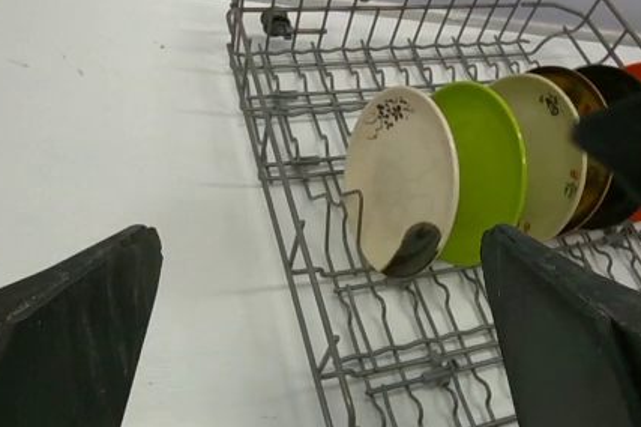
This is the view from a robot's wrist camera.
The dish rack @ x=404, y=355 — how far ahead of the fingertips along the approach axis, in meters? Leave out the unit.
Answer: 0.091
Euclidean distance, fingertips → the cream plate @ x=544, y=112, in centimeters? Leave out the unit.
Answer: 37.3
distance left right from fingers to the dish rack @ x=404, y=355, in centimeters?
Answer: 5.3 to the right
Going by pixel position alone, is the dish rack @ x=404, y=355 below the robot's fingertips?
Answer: yes
